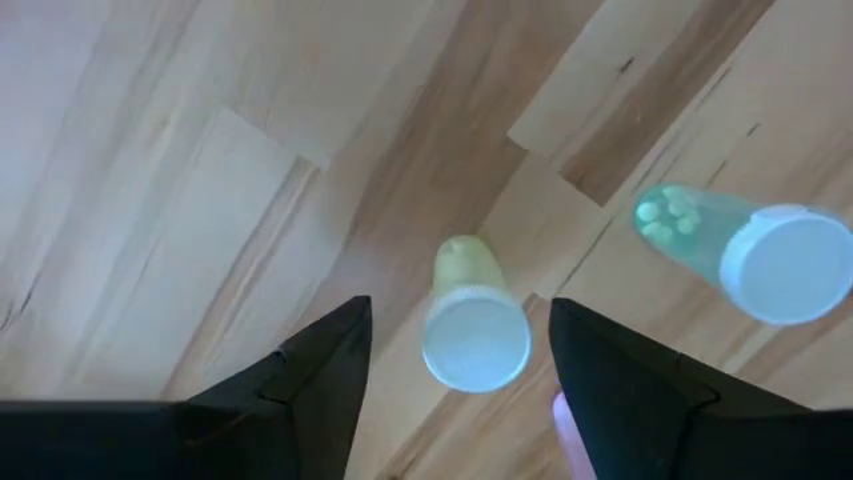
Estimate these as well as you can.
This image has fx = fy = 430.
[request] The upright yellow bottle seen at (x=475, y=332) is the destination. Which way should the green bottle seen at (x=744, y=251) be pushed: left or right?
[reply] left
[request] Picture-wise, is the green bottle seen at (x=744, y=251) up or down from the upright yellow bottle seen at (x=475, y=332)?
[reply] up
